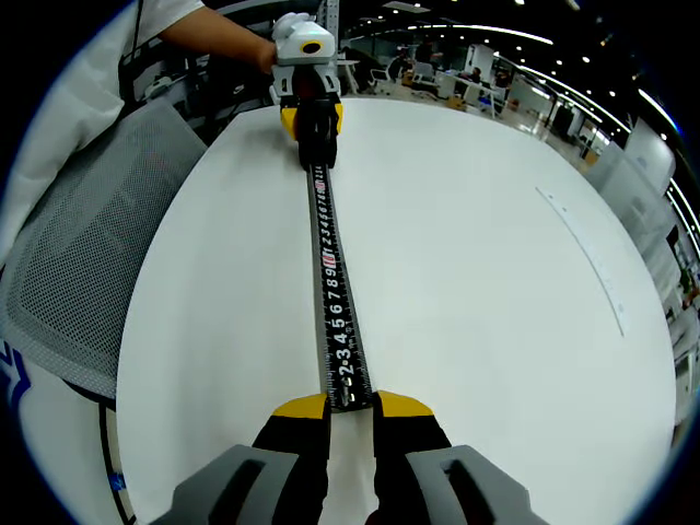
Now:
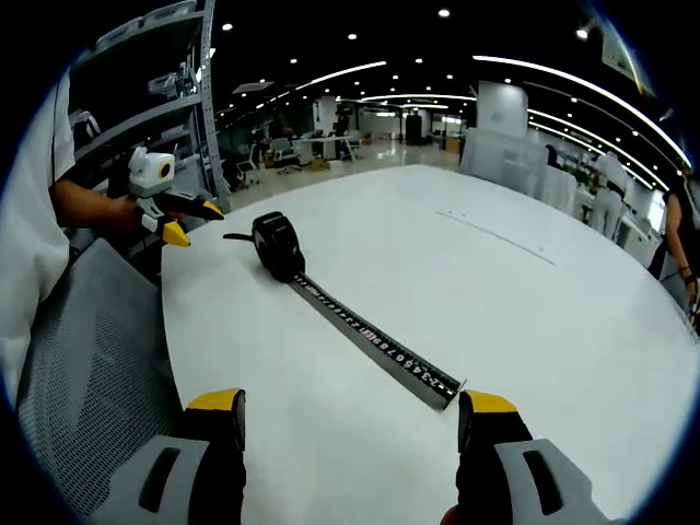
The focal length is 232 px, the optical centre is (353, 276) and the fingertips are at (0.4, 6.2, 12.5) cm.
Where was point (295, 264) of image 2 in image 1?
[324, 153]
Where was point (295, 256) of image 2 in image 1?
[328, 144]
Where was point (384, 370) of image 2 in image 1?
[315, 315]
